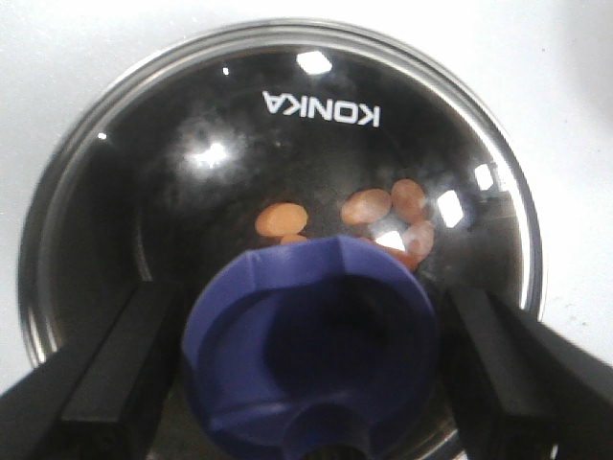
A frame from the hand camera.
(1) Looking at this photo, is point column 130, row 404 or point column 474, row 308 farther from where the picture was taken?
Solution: point column 474, row 308
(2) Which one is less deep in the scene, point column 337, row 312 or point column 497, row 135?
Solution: point column 337, row 312
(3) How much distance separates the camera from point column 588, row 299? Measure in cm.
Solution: 27.0
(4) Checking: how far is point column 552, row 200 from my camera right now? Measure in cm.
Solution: 25.9
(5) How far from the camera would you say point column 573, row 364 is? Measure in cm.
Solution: 6.4
